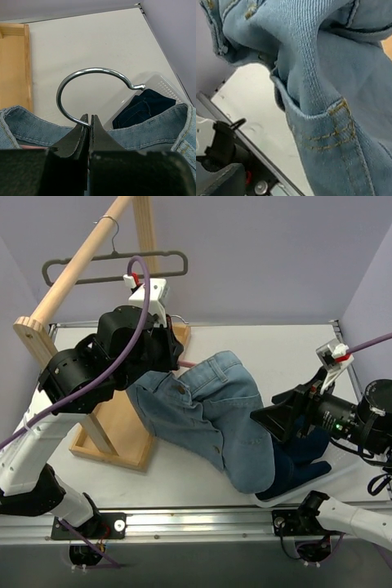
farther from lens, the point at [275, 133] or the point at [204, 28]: The point at [204, 28].
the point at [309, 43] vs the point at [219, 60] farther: The point at [219, 60].
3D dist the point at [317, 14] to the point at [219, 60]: 0.79 m.
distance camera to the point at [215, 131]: 0.62 m.
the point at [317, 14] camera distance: 0.16 m.
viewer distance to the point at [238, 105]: 0.83 m.
